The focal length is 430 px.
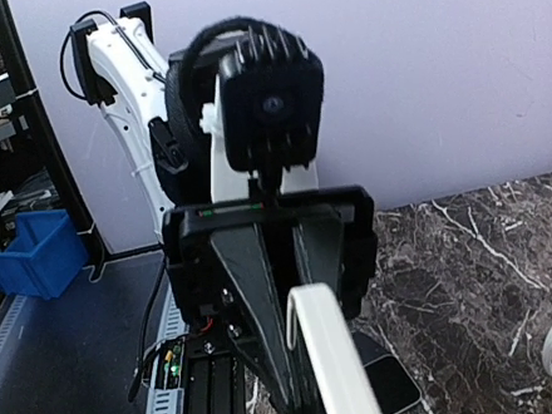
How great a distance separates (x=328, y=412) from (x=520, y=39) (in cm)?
81.1

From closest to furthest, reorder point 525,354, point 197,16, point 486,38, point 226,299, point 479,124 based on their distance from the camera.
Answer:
point 226,299, point 525,354, point 197,16, point 486,38, point 479,124

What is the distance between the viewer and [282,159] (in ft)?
0.566

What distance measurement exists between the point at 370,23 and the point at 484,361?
53.4cm

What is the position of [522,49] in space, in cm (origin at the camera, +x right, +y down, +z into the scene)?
(45.5, -30.2, 67.8)

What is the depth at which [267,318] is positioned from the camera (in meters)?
0.150

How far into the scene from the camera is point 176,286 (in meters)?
0.204

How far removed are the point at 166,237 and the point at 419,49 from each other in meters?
0.631

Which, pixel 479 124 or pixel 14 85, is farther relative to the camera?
pixel 479 124

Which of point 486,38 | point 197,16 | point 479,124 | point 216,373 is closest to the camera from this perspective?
point 216,373

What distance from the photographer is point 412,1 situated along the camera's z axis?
634 mm

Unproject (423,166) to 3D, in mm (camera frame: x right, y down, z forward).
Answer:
(278, -79, 781)

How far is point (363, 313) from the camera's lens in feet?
1.835

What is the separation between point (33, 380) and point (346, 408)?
2.161 feet

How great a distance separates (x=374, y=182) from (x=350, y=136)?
107mm

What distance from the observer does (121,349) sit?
0.591 meters

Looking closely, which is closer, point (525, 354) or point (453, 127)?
point (525, 354)

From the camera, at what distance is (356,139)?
747mm

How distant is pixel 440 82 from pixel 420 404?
54.3cm

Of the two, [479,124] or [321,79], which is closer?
[321,79]

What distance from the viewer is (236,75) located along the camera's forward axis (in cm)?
13.8

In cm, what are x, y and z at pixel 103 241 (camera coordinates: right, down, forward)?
(-34.1, 6.5, 80.3)

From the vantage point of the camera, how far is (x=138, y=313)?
0.655 m
